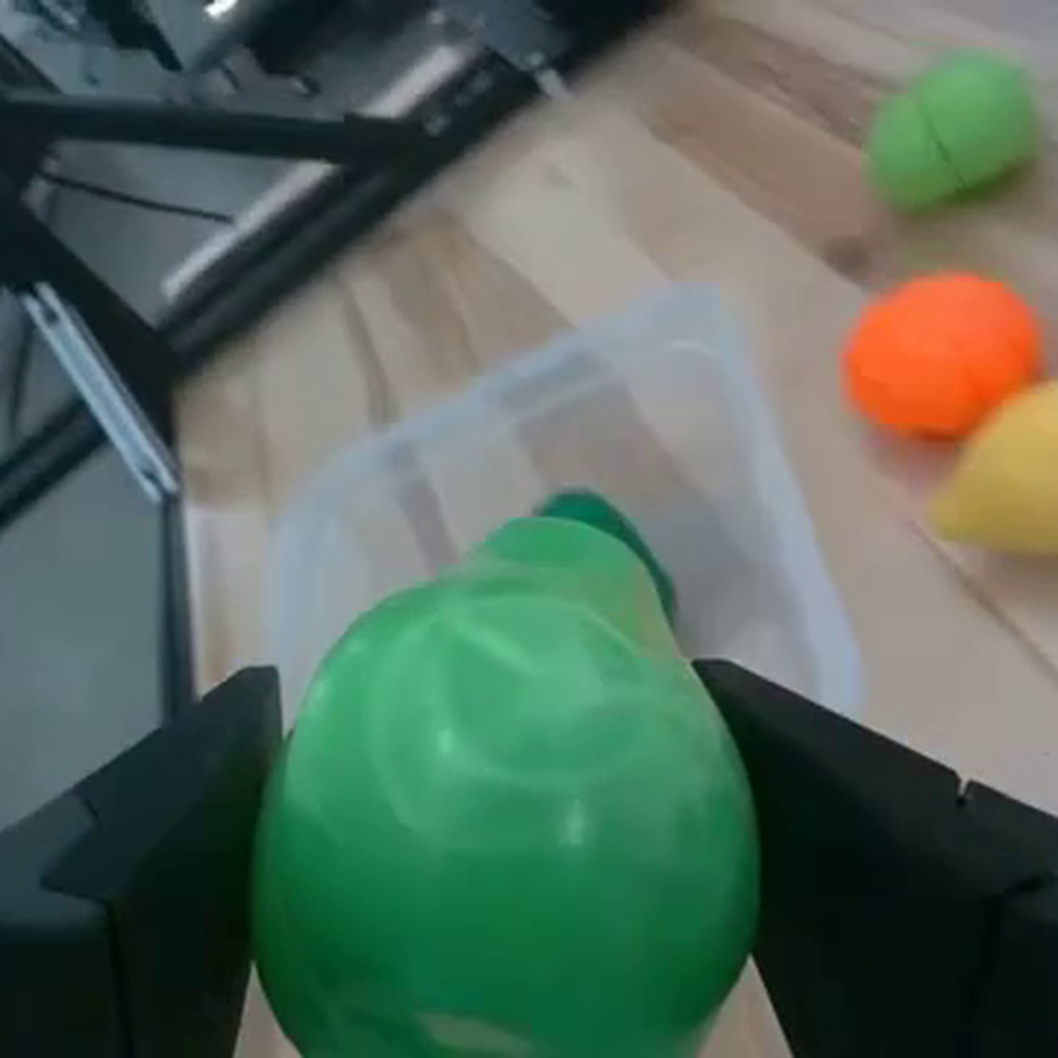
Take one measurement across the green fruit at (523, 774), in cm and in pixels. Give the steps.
Real span ≈ 4.1 cm
Endpoints: (268, 774), (745, 774)
Span in the image = 745 - 268 = 477 px
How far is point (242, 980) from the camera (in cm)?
8.8
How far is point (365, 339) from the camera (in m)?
0.537
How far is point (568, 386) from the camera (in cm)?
31.8
